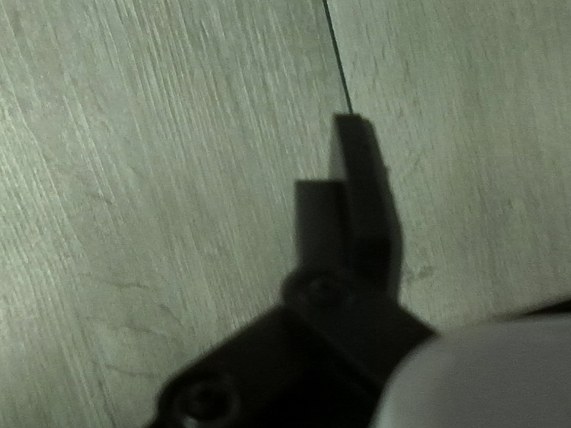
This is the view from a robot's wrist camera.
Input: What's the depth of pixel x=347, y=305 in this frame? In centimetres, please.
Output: About 10.7 cm.
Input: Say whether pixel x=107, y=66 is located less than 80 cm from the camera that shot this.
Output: Yes.
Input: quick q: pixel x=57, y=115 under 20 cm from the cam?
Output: No.
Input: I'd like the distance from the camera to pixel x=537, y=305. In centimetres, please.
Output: About 47.5 cm.
